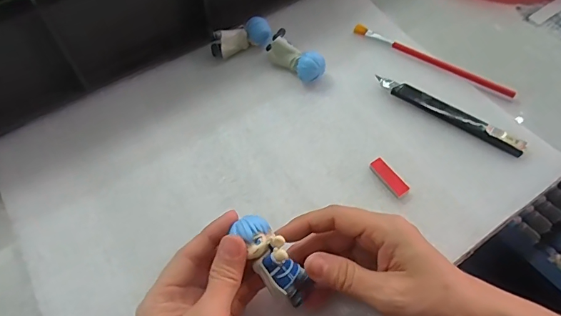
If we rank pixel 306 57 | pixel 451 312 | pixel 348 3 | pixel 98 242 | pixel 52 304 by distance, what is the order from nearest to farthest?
pixel 451 312 → pixel 52 304 → pixel 98 242 → pixel 306 57 → pixel 348 3

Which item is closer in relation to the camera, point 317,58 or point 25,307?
point 25,307

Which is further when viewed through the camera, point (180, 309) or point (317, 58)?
point (317, 58)

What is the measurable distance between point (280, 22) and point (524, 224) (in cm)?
43.9

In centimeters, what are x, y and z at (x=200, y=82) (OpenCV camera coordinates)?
(-7.8, -7.4, 40.4)

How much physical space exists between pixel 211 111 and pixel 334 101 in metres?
0.12

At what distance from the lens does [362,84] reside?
1.301 ft

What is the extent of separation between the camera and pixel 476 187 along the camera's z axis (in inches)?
13.15

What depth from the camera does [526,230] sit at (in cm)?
57.1

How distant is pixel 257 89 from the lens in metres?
0.40

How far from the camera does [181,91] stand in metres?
0.40

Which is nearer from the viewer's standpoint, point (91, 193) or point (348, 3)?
point (91, 193)

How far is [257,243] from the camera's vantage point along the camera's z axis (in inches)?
10.00

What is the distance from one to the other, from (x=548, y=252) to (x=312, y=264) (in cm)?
46.4

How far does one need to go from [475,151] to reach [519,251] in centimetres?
18.4

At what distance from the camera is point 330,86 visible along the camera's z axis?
39.9 centimetres

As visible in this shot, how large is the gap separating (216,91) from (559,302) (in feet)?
1.39

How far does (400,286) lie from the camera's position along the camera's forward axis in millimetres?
236

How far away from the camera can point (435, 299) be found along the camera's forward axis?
23.3cm

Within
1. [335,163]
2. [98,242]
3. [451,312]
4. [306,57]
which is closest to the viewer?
[451,312]

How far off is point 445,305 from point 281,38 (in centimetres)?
27.5

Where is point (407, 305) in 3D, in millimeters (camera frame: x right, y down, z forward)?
(72, 83, 232)

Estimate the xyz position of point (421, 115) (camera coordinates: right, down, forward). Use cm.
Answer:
(12.8, -3.9, 37.3)
